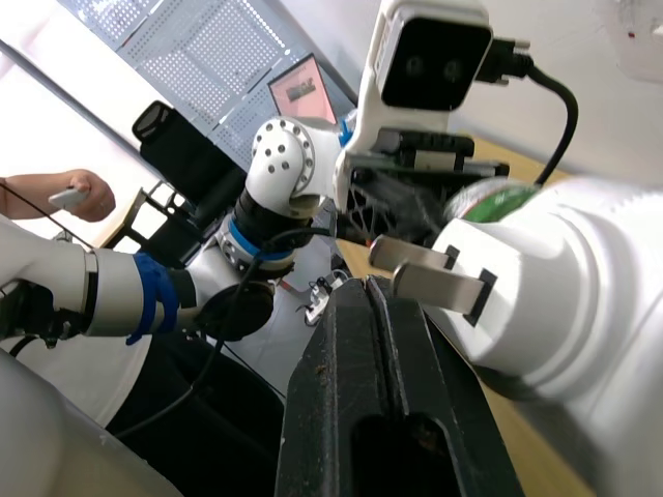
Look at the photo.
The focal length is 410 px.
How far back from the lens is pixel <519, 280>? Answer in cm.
6.5 cm
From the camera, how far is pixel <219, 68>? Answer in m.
1.339 m
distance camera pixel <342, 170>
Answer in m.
0.192 m
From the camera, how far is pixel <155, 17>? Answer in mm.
1223 mm
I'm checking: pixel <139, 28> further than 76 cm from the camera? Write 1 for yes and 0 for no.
1
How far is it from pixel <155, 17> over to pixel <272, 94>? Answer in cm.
44.3 cm
